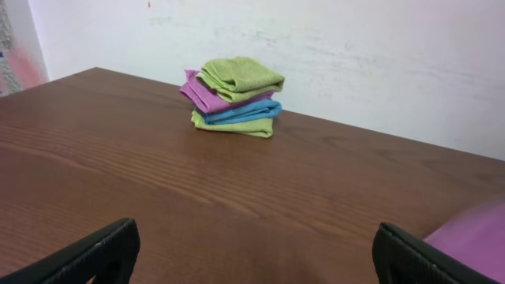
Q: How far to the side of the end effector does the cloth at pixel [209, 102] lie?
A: Left 7.9 centimeters.
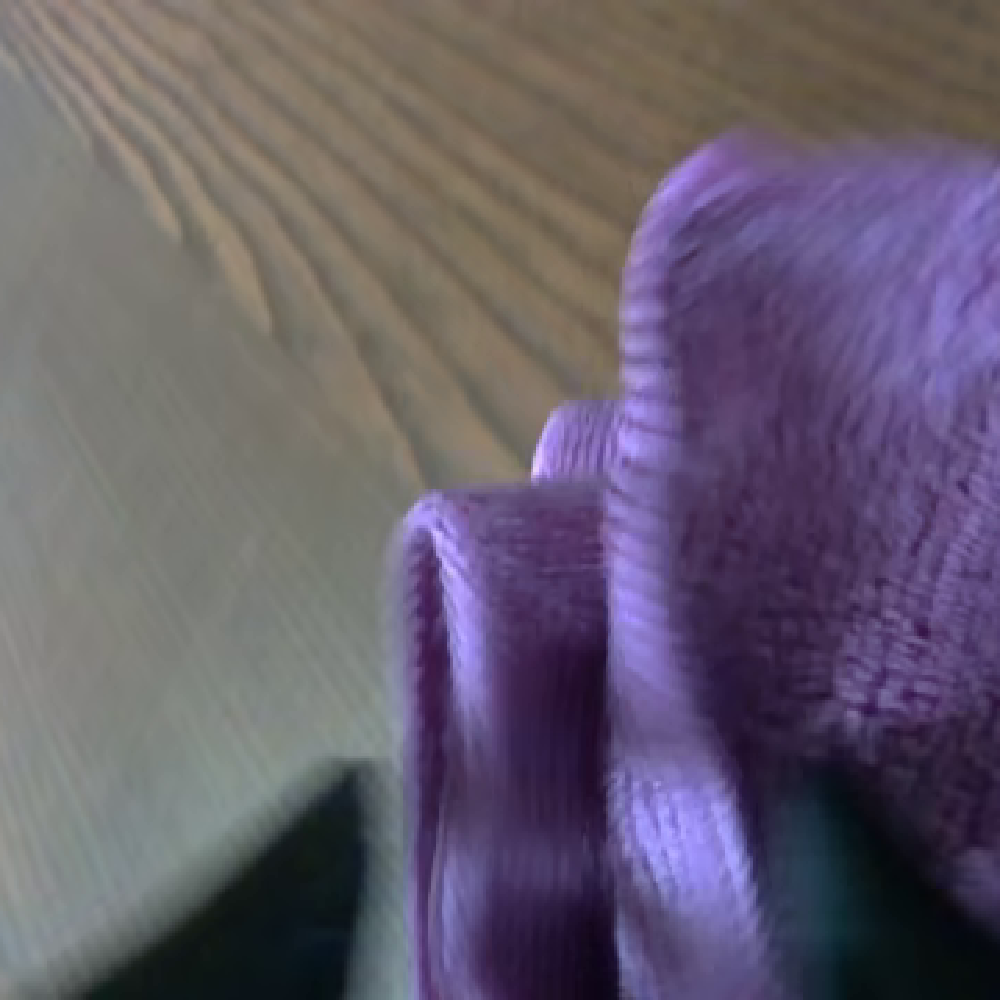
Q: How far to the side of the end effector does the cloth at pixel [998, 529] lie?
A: Right 5.1 centimeters.
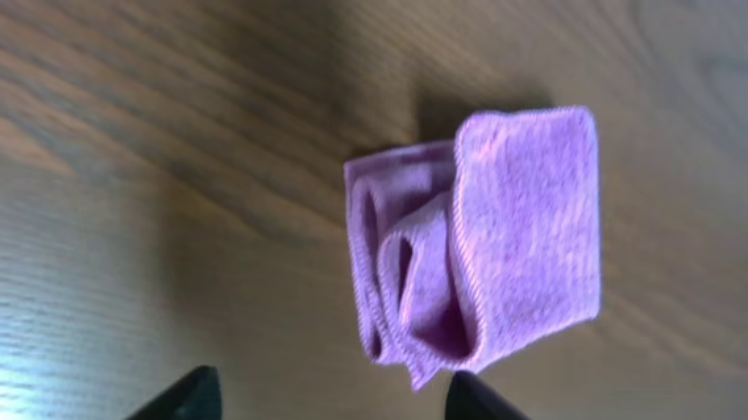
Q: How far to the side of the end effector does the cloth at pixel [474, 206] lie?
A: Right 6.5 centimeters.
